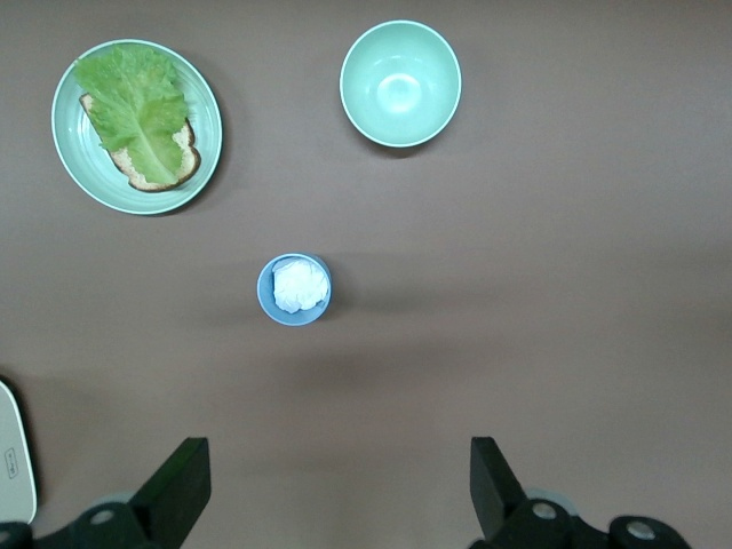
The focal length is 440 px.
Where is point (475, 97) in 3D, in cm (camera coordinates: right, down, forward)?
(13.0, -22.4, 54.5)

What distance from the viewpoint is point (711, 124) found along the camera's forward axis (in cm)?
55.3

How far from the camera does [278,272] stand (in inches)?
20.75

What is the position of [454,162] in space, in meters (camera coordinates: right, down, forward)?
(0.107, -0.147, 0.558)

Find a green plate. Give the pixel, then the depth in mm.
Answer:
(69,137), 532 mm

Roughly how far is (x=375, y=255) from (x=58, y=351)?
1.463 feet

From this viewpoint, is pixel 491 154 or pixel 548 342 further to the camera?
pixel 548 342

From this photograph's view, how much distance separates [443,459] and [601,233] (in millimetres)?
374

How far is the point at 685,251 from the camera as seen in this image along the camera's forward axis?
57.9 centimetres

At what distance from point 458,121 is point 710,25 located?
0.323 metres

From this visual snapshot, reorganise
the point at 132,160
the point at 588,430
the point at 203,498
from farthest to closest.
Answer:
the point at 588,430 → the point at 132,160 → the point at 203,498

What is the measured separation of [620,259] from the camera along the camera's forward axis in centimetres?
58.0

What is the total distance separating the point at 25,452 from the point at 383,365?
0.502 m

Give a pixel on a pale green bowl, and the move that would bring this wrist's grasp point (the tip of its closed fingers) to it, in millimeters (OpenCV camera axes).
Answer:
(402, 84), offset (49, -298, 368)

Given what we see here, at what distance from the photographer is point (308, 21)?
1.737 feet

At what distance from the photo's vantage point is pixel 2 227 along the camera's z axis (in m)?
0.564

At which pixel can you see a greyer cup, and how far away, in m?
[295,291], 0.532 m

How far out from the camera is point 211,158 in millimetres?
541

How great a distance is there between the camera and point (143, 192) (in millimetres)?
551

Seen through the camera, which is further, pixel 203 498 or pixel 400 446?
pixel 400 446
